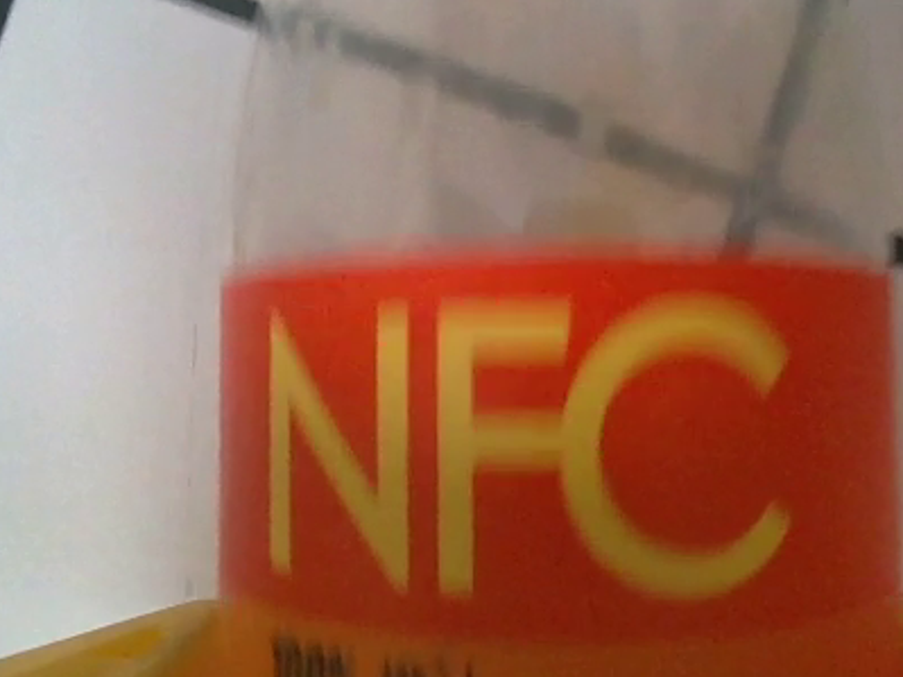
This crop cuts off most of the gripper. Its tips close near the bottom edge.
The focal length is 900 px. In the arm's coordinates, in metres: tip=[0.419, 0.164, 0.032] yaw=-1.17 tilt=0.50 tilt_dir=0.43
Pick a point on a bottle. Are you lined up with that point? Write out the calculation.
Bottle: pixel (560, 530)
Spot straight below the gripper: (551, 645)
Gap right in the picture ≈ 0.001 m
Gap up in the picture ≈ 0.020 m
Picture right, in the arm's axes = (cos(yaw), sin(yaw)) = (cos(-1.17), sin(-1.17)) = (0.390, -0.921)
Picture up, in the arm's axes = (-sin(yaw), cos(yaw)) = (0.921, 0.390)
Move = gap right * picture right + gap up * picture up = 0.001 * (0.390, -0.921) + 0.020 * (0.921, 0.390) = (0.019, 0.007) m
Goal = tip + move = (0.419, 0.164) + (0.019, 0.007) = (0.438, 0.171) m
Distance to move = sqrt(0.019^2 + 0.007^2) = 0.02025 m
Lined up (within 0.02 m)? 0.02025 >= 0.02, so no
